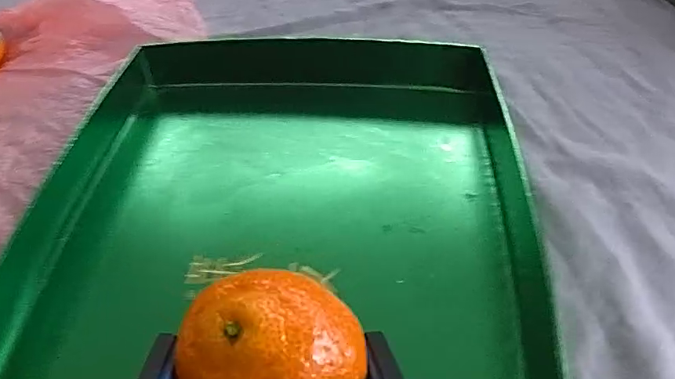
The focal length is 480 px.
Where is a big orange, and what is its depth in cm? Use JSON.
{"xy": [272, 350], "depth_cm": 9.2}
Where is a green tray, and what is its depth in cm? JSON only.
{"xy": [371, 163], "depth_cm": 23.9}
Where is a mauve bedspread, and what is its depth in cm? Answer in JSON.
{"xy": [637, 180], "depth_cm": 19.8}
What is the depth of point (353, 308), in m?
0.186
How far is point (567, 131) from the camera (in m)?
0.233
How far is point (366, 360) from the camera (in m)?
0.102
